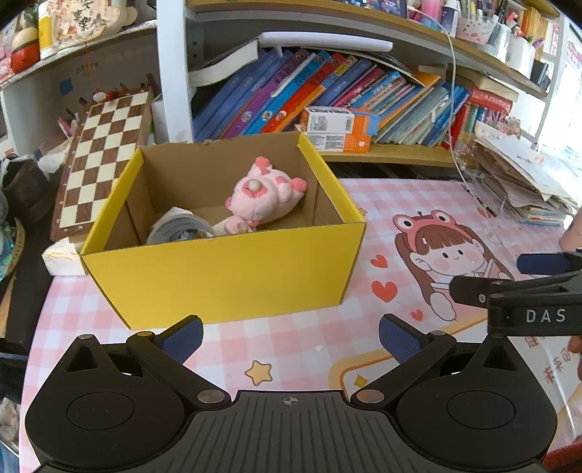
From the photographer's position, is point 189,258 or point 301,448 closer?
point 301,448

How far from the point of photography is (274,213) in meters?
0.34

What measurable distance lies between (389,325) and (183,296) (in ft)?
0.58

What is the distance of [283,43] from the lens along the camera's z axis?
31.0 centimetres

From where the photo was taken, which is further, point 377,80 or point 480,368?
point 377,80

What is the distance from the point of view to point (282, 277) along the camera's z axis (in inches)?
9.15

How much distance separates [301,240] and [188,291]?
106 millimetres

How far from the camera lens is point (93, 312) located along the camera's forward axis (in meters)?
0.26

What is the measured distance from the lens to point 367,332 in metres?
0.27

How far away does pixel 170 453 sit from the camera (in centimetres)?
3.8

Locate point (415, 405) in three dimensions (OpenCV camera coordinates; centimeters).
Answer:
(3.0, 3.7, 5.3)

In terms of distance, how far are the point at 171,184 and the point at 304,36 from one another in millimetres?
293

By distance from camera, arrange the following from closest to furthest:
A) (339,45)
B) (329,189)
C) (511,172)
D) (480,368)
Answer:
(480,368) < (329,189) < (339,45) < (511,172)

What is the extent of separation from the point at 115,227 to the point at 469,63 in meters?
0.81

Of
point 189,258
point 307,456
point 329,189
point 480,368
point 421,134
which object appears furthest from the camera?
point 421,134

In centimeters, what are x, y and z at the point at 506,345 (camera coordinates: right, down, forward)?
(7.5, 3.3, 6.9)

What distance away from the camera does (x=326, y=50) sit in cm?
40.7

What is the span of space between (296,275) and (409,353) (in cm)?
14.3

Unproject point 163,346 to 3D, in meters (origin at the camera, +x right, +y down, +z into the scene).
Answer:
(-0.051, 0.037, 0.094)

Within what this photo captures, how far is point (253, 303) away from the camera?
25.2 centimetres

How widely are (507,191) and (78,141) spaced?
2.818 ft

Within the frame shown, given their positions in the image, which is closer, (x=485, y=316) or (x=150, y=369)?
(x=150, y=369)

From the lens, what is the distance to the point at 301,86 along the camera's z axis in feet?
1.46
